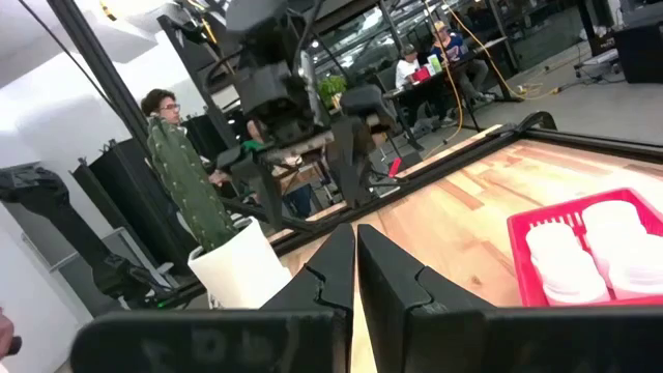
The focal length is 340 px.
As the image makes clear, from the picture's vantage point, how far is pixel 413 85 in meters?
4.043

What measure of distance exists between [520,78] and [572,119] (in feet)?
7.245

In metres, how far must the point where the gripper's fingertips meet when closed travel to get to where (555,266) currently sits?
0.223

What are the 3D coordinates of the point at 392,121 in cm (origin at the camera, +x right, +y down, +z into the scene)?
(6.0, -5.9, 32.4)

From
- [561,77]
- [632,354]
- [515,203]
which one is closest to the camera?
[632,354]

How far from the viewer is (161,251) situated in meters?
3.347

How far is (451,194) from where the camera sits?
64.5cm

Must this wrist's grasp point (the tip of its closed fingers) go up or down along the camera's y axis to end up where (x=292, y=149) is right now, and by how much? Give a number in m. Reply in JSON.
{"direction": "up", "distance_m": 0.054}

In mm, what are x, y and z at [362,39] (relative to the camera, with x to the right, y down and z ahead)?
(420, -1870, 4377)

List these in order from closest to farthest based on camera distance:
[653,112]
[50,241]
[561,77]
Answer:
1. [653,112]
2. [50,241]
3. [561,77]

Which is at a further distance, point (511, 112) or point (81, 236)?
point (511, 112)

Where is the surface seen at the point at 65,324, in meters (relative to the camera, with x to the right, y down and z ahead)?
(-2.322, 1.242, 2.937)

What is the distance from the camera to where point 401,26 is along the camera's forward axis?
4.290m

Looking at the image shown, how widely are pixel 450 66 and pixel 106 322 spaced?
4472mm

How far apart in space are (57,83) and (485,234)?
4360 millimetres

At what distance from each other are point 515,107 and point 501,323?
14.778ft

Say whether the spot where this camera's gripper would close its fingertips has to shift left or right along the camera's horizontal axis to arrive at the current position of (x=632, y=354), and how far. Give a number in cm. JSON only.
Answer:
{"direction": "right", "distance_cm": 2.1}

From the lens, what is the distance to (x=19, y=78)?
10.930 feet

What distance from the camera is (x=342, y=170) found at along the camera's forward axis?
311mm

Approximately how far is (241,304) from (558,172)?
1.799ft

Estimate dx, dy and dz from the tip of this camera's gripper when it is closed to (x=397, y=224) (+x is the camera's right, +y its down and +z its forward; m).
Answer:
(0.117, 0.058, 0.530)

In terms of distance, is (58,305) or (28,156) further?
(28,156)

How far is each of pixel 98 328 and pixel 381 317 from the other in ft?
0.189

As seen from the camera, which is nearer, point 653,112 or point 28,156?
point 653,112

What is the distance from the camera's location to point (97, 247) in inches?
30.02

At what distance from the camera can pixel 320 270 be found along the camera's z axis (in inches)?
2.87

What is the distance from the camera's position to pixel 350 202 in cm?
30.5
